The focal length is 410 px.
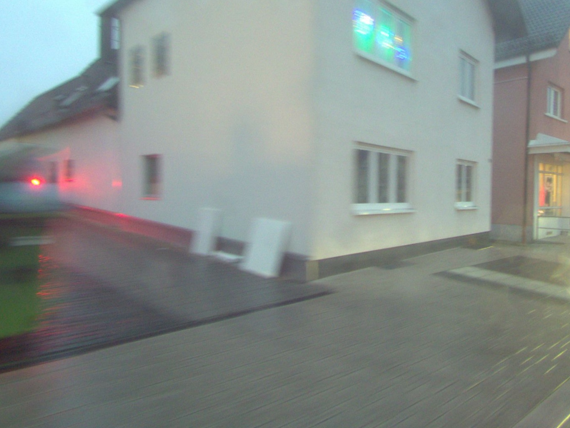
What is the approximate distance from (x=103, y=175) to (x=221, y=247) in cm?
612

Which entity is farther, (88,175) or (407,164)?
(88,175)

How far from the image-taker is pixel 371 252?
773 centimetres

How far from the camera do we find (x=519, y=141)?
15546 mm

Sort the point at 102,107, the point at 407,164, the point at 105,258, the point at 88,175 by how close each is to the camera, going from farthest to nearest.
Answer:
the point at 88,175 > the point at 102,107 > the point at 407,164 > the point at 105,258

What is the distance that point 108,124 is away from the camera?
40.1 ft

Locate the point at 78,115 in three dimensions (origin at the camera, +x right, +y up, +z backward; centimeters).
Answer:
(-683, 313, -1365)

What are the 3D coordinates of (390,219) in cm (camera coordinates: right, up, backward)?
(213, -11, -824)

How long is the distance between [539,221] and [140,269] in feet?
48.1

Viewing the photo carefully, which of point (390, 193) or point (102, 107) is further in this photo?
point (102, 107)

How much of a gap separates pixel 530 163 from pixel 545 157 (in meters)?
0.73

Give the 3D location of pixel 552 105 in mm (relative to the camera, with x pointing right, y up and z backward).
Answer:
(10923, 4263, -16371)

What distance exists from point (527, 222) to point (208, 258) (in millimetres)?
12934

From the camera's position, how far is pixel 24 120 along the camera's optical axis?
2010 centimetres

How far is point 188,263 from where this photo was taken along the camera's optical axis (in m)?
7.53

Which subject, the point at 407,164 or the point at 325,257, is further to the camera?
the point at 407,164

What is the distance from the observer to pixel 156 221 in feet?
33.5

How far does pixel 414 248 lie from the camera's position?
8.93 m

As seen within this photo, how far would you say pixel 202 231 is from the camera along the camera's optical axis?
862cm

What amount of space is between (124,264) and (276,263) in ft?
8.65

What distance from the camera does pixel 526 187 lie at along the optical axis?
15.5 m

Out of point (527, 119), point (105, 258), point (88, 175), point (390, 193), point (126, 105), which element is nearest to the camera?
point (105, 258)

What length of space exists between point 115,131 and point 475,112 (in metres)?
10.1
